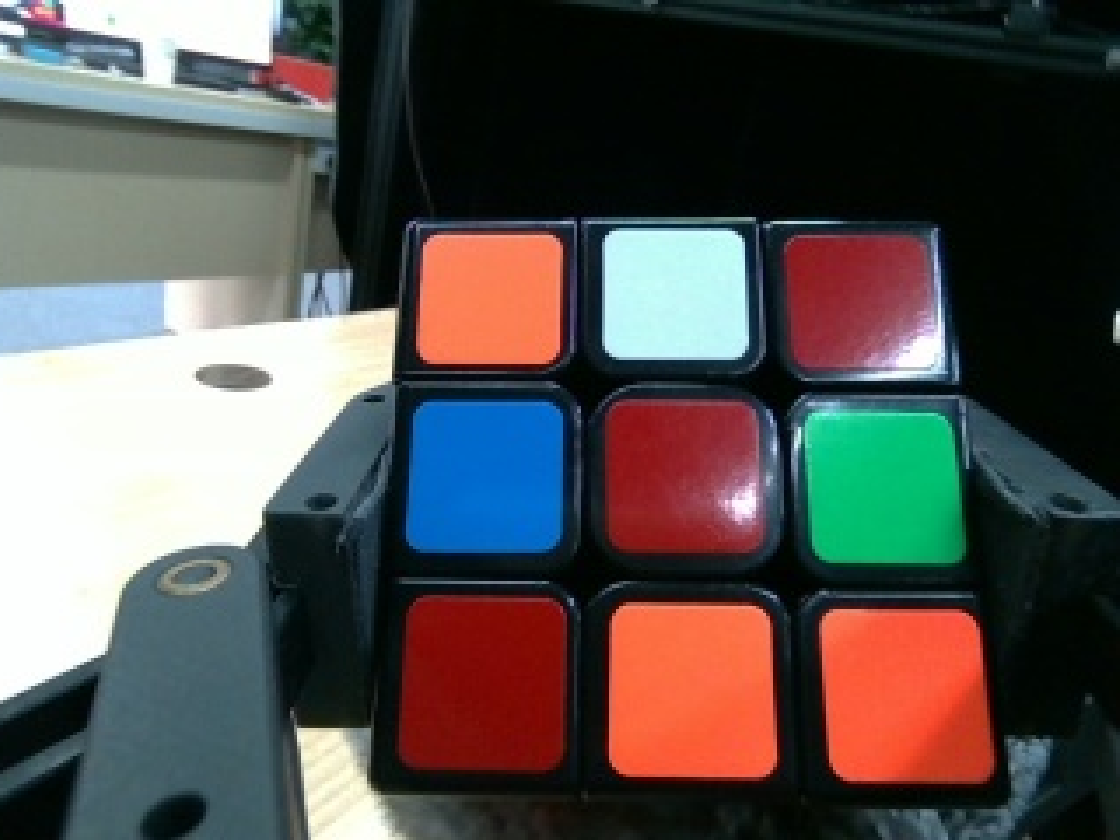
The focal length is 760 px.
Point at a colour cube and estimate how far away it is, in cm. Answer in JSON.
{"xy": [684, 621], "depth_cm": 7.8}
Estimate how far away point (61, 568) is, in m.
0.305
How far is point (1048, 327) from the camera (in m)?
1.059
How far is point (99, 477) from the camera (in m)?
0.370
